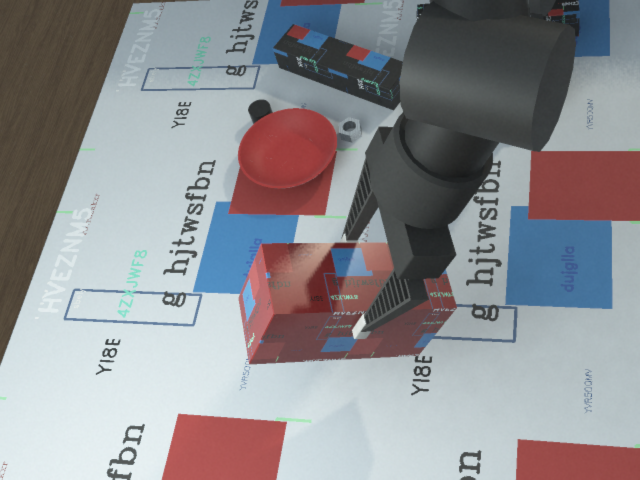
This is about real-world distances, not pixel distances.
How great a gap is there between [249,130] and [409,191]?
1.724 feet

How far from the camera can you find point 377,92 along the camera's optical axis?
1134 millimetres

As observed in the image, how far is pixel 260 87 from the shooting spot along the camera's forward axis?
3.976 feet

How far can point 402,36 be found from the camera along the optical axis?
1212 millimetres

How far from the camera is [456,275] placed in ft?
3.284

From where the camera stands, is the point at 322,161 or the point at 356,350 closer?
the point at 356,350

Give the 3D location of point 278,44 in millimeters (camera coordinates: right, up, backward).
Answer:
(-53, 249, -1194)

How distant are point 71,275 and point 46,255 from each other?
0.050m

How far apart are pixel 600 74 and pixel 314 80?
351 millimetres

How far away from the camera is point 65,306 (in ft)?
3.546

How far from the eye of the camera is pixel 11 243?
210.9 cm

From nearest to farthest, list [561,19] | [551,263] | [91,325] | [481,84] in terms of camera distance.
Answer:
[481,84] < [551,263] < [91,325] < [561,19]

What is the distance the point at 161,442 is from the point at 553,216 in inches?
18.93

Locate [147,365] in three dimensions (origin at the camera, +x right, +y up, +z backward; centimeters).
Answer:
(-18.7, -13.6, -101.6)

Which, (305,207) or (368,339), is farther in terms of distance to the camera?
(305,207)

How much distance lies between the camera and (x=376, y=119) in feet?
3.750

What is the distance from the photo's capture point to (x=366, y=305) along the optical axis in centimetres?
78.7
